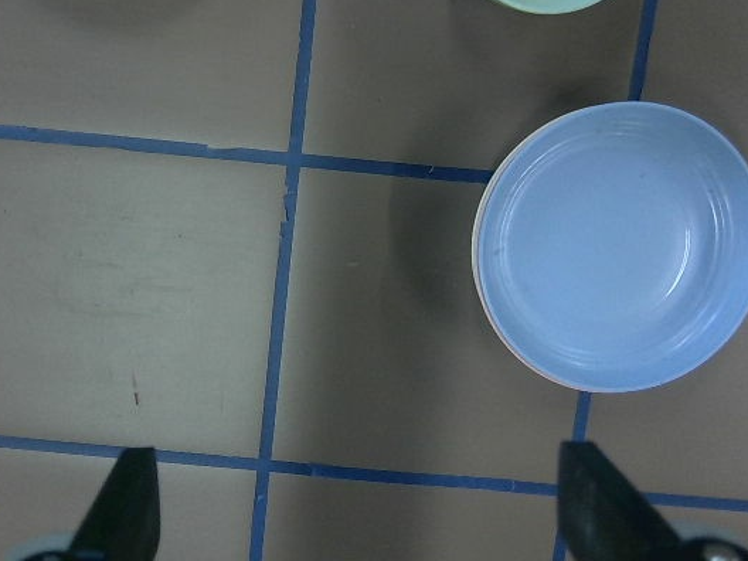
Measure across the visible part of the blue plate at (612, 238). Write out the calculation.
Actual size ≈ 20.4 cm
Edge pixels: (612, 104), (612, 390)
Size in the image = 390 - 104 = 286 px
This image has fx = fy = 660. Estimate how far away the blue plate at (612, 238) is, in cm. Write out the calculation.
Depth = focal length * actual size / size in the image = 660 * 20.4 / 286 = 47.1 cm
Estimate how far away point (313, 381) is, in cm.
50.9
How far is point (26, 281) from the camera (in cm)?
49.9
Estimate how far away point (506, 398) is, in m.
0.512
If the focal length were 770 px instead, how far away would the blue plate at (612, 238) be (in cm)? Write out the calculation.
Depth = focal length * actual size / size in the image = 770 * 20.4 / 286 = 54.9 cm
